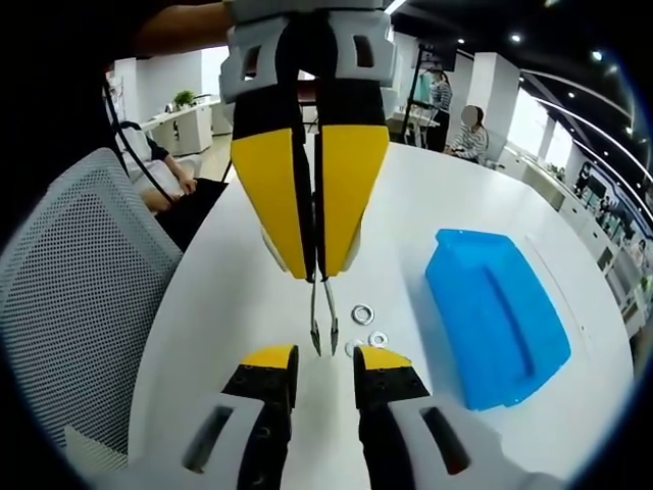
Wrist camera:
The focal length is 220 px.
Please tell me the depth of the container seen at <500, 305> as seen from the camera. A rough figure will do.
Answer: 18 cm.
Any idea how far the container seen at <500, 305> is from the surface at <177, 113>? A rough figure will do.
Answer: 359 cm.
From the camera, how far is the surface at <268, 232>? A rough figure will do.
Answer: 6 cm.
What depth would a depth sensor at the camera report for the surface at <177, 113>? A rough figure will do.
Answer: 203 cm.
How far is the surface at <189, 123> from me, looking through this camera? A rough figure will do.
Answer: 226 cm.
